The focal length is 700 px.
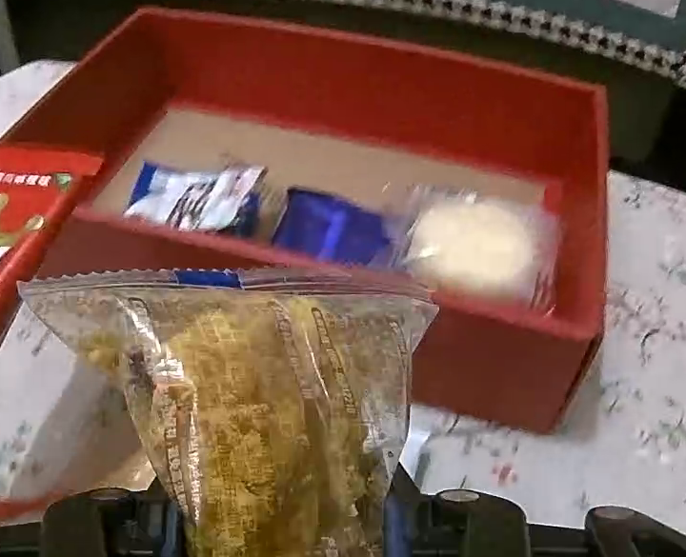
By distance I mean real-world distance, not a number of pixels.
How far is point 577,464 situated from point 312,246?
0.16 meters

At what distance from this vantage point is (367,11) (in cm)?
59.5

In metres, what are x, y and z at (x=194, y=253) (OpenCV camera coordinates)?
(-0.057, -0.010, 0.272)

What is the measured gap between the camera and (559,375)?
262 mm

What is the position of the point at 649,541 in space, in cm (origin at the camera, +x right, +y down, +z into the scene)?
(4.0, 3.3, 8.2)

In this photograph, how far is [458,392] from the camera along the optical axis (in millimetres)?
288

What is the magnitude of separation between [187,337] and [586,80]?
1.915ft

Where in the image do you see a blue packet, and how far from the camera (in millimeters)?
(334,230), 342 millimeters

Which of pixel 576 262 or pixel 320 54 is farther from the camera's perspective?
pixel 320 54

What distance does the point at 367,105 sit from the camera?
41.2cm

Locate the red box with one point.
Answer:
(577,192)

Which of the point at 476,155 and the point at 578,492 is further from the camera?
the point at 476,155

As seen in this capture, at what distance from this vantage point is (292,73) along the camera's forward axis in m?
0.41

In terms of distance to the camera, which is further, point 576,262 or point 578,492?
point 576,262

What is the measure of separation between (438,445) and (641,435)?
94 mm

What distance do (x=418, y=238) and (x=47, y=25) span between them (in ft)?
1.72

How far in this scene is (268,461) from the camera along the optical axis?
11.3 centimetres

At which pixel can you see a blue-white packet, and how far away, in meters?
[196,202], 0.330 meters

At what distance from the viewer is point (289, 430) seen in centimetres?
11.7

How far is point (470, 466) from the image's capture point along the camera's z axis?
28.2 centimetres
